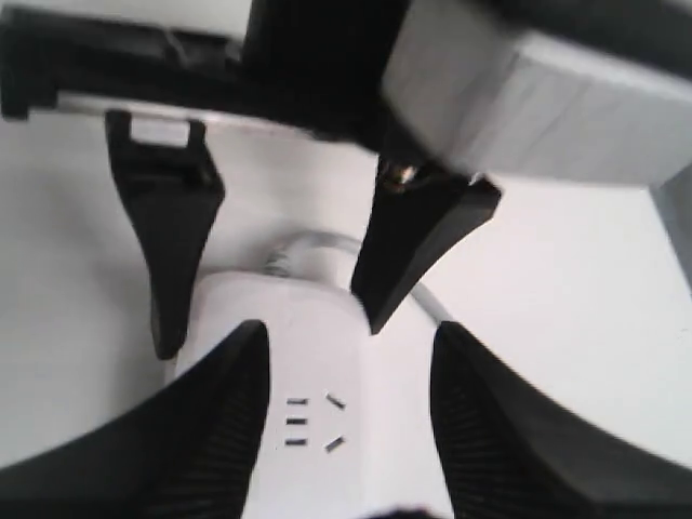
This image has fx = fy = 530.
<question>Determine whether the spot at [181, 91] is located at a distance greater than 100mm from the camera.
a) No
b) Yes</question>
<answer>b)</answer>
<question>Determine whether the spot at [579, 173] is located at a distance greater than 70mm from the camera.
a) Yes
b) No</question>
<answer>a)</answer>
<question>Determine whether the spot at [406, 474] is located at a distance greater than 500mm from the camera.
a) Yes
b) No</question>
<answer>b)</answer>
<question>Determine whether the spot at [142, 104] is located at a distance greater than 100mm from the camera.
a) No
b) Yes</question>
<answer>b)</answer>
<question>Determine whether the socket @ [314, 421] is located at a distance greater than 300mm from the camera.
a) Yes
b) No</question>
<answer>b)</answer>
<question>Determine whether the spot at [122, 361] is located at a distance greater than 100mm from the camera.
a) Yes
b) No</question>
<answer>a)</answer>
